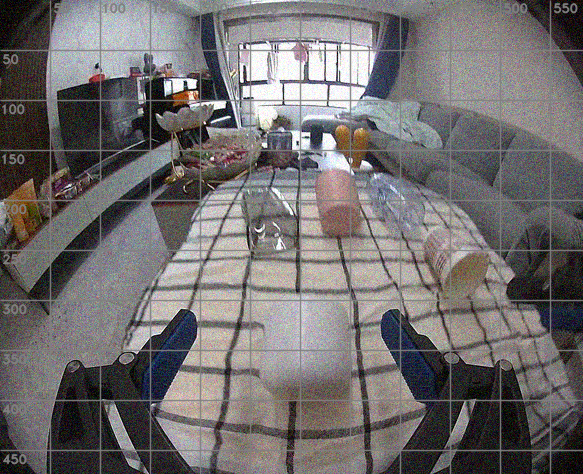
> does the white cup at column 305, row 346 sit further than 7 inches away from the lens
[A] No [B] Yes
A
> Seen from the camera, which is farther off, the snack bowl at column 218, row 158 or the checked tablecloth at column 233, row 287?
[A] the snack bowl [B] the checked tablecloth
A
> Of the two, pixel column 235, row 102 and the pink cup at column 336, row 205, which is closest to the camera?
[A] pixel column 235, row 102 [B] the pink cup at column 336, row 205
B
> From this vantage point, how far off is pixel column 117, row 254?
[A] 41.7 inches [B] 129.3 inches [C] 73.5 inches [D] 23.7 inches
A
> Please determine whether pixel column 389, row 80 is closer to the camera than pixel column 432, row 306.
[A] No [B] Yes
A
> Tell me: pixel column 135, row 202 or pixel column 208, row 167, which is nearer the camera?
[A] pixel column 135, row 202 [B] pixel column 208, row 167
B
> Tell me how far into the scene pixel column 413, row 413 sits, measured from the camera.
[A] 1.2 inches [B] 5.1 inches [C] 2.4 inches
B
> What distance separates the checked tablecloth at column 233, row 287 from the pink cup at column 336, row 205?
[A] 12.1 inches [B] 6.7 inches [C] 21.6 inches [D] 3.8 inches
B
